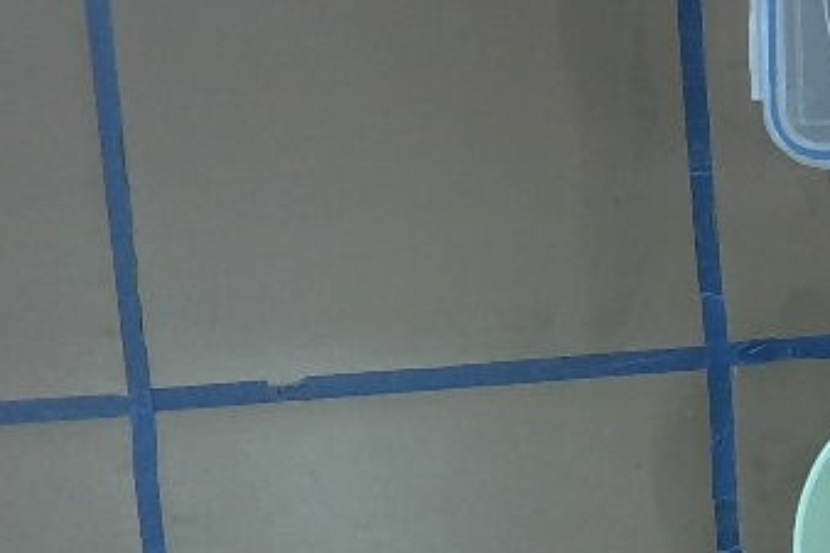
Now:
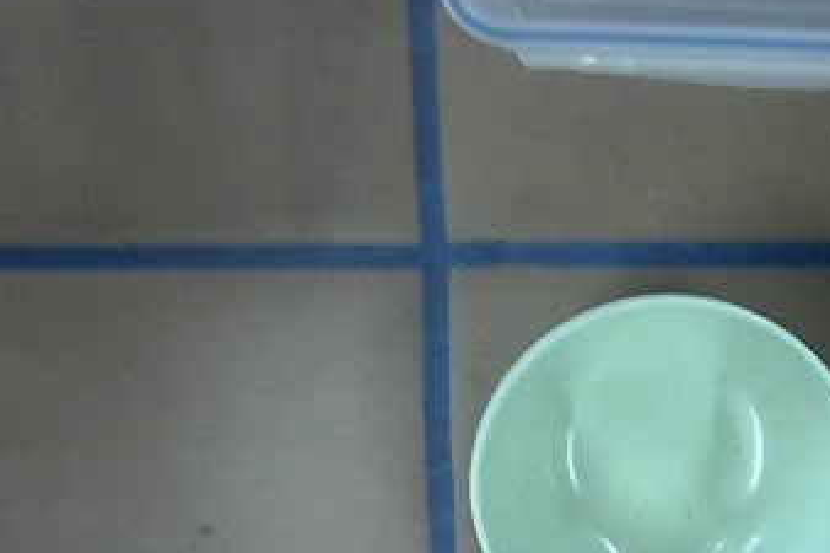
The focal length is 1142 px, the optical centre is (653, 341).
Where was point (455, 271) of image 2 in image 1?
[736, 369]
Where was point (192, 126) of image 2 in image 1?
[504, 259]
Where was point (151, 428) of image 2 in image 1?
[467, 531]
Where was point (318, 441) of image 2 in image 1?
[618, 531]
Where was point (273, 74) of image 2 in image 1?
[574, 209]
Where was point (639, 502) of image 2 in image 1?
out of view
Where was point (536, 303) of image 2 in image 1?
[809, 391]
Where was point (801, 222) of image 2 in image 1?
out of view
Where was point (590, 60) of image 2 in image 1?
out of view
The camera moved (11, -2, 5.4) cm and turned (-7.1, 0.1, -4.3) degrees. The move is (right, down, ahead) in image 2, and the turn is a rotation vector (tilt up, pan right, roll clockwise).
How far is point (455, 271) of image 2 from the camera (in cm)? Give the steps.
In image 1: (736, 369)
Lens distortion: small
Corrected for the turn = (736, 369) rotated by (7.1, -0.1, 4.3) degrees = (737, 233)
Disparity in x = 737 - 455 = 282 px
Pixels from centre = 737 - 653 = 84 px
Depth = (focal length * move right - pixels from centre * move ahead) / disparity = (1142 * 11 - 84 * 5.4) / 282 = (12562 - 453.6) / 282 = 12108.4 / 282 = 42.9 cm
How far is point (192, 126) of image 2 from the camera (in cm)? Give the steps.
In image 1: (504, 259)
Lens distortion: small
Corrected for the turn = (504, 259) rotated by (7.1, -0.1, 4.3) degrees = (511, 104)
Disparity in x = 511 - 192 = 319 px
Pixels from centre = 511 - 653 = -142 px
Depth = (focal length * move right - pixels from centre * move ahead) / disparity = (1142 * 11 - (-142) * 5.4) / 319 = (12562 - (-766.8)) / 319 = 13328.8 / 319 = 41.8 cm
